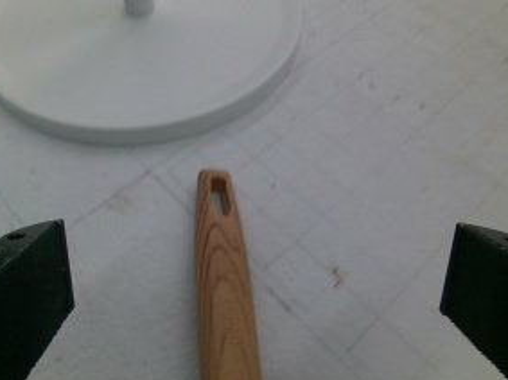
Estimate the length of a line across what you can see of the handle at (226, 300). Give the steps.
Physical size ≈ 2.2 cm
Endpoints: (197, 302), (253, 299)
Size in the image = √((253 − 197)² + (302 − 299)²) = 56 px
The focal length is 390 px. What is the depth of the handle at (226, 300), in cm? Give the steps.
Distance = focal length × physical size ÷ size in the image = 390 × 2.2 ÷ 56 = 15.3 cm
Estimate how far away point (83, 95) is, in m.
0.213
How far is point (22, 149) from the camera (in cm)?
20.8
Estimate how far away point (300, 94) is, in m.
0.227
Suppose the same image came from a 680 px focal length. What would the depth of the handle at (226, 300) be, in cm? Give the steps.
Distance = focal length × physical size ÷ size in the image = 680 × 2.2 ÷ 56 = 26.7 cm
